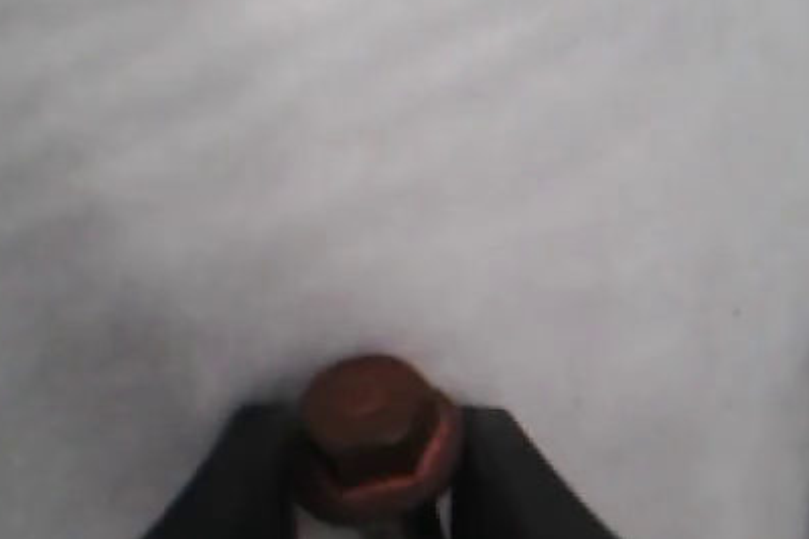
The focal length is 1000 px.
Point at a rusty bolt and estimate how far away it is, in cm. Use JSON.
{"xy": [384, 432], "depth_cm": 10.1}
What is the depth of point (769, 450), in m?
0.13
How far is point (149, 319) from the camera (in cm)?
10.4
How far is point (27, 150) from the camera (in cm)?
9.5
